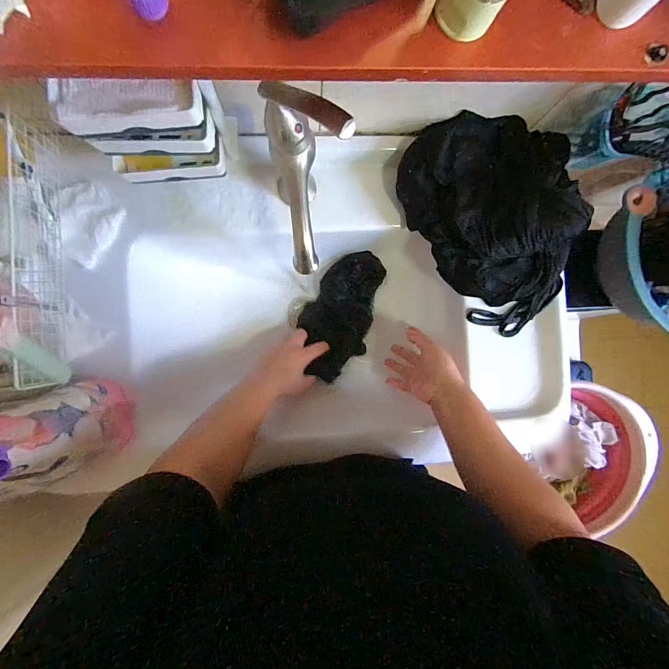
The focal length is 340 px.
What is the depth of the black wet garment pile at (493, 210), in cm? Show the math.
Edges: (501, 116), (503, 336)
Real span ≈ 29.5 cm
Span in pixels = √((503 - 501)² + (336 - 116)²) = 220 px
Distance = focal length × real span / span in pixels = 340 × 29.5 / 220 = 45.6 cm
